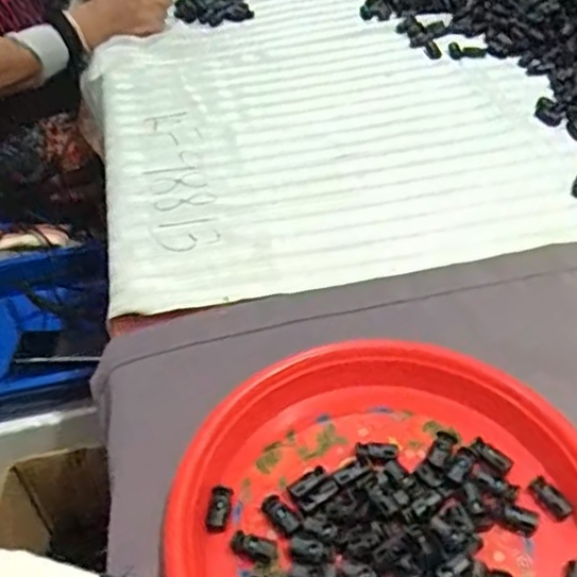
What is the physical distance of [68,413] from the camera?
920mm

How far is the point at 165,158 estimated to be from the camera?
746mm

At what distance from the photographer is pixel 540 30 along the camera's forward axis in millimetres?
855

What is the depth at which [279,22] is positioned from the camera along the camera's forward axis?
0.972 m

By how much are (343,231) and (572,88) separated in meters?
0.316

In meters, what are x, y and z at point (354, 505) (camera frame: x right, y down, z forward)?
(0.039, 0.130, 0.451)

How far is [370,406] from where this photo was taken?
511mm

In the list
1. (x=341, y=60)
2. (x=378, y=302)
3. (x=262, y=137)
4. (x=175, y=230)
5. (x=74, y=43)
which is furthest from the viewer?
(x=74, y=43)

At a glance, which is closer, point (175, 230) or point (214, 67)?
point (175, 230)

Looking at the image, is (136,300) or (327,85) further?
(327,85)

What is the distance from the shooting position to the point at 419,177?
27.63 inches

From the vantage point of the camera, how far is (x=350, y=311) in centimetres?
58.1

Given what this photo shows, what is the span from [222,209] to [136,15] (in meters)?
0.459

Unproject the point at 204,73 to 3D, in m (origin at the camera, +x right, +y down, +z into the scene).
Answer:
(-0.103, -0.263, 0.867)

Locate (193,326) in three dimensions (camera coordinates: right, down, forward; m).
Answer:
(-0.075, 0.030, 0.576)

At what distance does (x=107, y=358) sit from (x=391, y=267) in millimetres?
246

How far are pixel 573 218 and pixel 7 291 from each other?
0.764 metres

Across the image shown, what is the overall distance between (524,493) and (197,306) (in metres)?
0.280

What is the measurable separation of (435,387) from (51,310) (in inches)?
26.68

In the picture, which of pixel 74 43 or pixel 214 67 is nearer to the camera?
pixel 214 67

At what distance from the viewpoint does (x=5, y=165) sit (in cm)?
100.5

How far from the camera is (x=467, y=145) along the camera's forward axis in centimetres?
73.1

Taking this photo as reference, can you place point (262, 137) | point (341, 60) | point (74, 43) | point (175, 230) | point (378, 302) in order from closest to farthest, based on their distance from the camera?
point (378, 302)
point (175, 230)
point (262, 137)
point (341, 60)
point (74, 43)
